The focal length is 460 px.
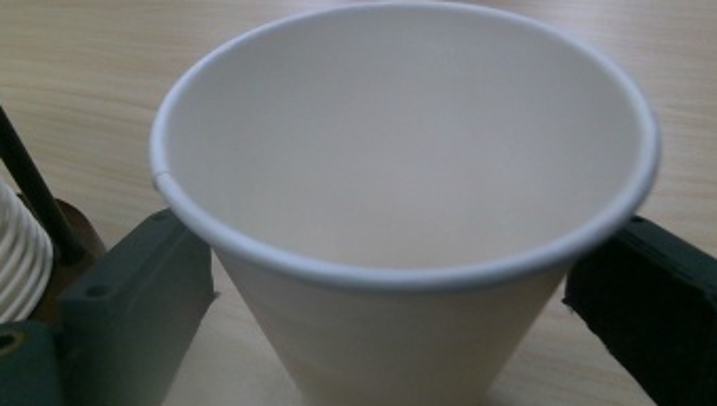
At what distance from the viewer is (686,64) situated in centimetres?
25.3

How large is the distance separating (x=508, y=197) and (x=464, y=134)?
18 mm

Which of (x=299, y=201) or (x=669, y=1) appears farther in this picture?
(x=669, y=1)

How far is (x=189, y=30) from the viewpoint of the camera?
0.315 meters

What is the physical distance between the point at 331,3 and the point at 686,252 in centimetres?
31.6

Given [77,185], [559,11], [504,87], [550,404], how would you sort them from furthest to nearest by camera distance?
[559,11]
[77,185]
[550,404]
[504,87]

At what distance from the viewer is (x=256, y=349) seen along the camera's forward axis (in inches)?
5.53

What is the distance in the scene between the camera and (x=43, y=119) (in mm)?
242

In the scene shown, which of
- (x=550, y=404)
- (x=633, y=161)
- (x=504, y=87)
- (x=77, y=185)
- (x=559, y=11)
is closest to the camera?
(x=633, y=161)

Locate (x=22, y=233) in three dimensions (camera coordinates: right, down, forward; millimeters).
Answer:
(-103, 9, 138)

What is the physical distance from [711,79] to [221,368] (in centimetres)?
27.4

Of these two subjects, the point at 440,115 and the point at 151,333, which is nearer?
the point at 151,333

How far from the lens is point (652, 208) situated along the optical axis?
0.177 metres

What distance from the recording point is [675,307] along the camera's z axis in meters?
0.069

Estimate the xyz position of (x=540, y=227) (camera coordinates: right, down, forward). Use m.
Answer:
(0.038, 0.005, 0.096)

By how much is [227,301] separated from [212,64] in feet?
0.302

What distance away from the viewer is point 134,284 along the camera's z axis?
6.7 cm

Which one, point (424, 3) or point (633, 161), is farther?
point (424, 3)

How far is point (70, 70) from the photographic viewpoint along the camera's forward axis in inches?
11.04

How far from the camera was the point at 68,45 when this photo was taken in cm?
30.7

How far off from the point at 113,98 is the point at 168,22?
10.3cm

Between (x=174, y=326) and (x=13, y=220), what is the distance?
92 mm

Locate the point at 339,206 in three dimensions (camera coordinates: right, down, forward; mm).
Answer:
(-5, 1, 121)
